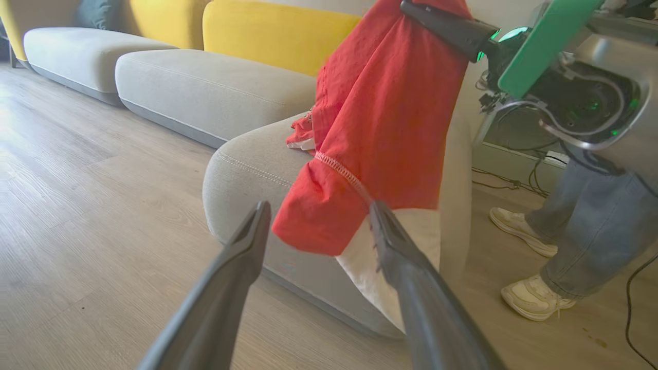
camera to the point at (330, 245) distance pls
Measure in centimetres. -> 20.5 cm or so.
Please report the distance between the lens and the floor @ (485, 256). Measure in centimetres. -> 90.5 cm, roughly.
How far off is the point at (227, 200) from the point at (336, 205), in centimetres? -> Straight line: 41.5 cm.
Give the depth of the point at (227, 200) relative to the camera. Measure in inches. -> I'd say 21.4 in.
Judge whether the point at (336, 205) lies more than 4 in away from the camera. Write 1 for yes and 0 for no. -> 1
